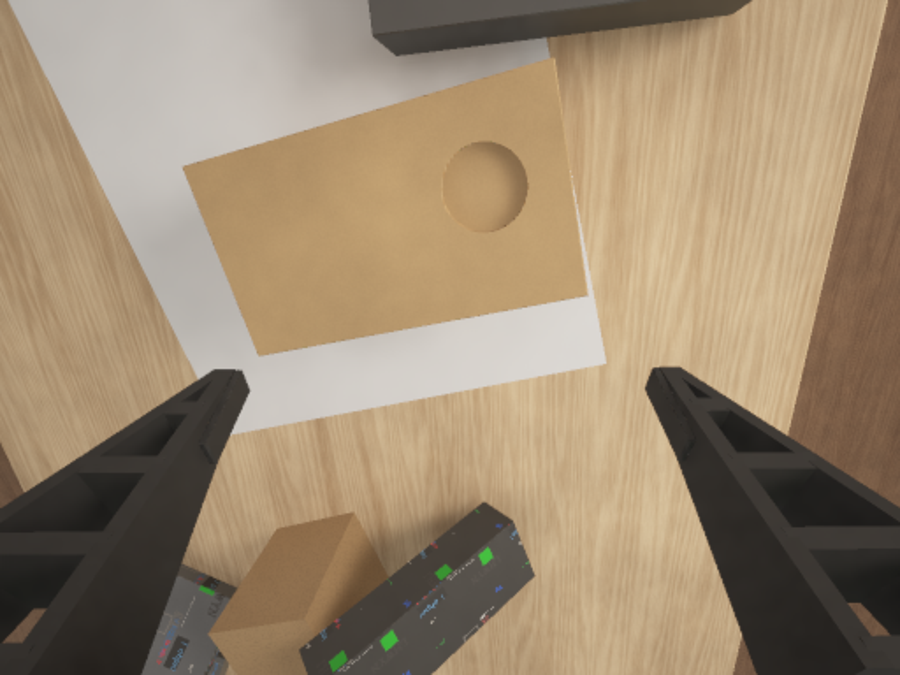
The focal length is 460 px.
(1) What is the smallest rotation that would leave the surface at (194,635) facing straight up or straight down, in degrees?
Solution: 25
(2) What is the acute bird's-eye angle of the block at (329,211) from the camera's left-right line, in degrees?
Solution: 14
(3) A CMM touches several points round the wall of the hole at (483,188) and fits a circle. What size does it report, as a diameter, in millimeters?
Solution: 29
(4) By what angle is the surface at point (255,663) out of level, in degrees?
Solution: 0
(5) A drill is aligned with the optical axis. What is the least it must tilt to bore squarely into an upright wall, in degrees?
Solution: 67
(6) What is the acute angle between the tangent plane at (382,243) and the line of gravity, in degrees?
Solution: 90
